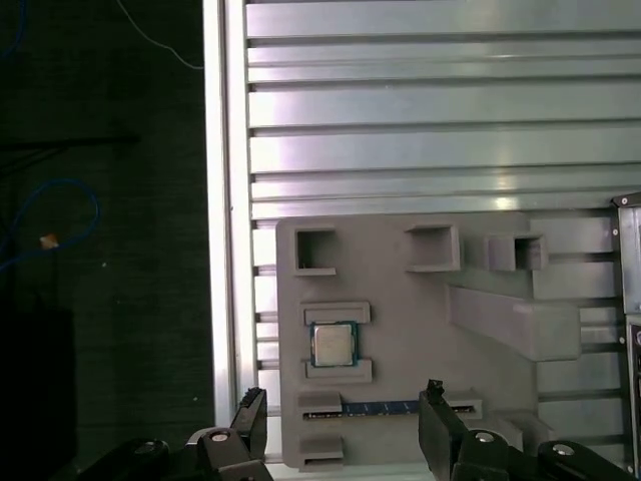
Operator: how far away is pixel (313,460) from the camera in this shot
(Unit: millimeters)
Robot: Somewhere near 312 millimeters.
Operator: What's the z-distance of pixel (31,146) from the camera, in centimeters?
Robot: Somewhere near 100.6 centimeters.
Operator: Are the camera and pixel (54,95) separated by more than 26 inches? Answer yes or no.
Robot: yes
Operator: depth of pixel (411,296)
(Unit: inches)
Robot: Roughly 13.2 inches.
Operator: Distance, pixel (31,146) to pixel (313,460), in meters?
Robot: Somewhere around 1.095 meters.
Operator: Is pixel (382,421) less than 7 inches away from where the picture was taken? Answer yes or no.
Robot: no
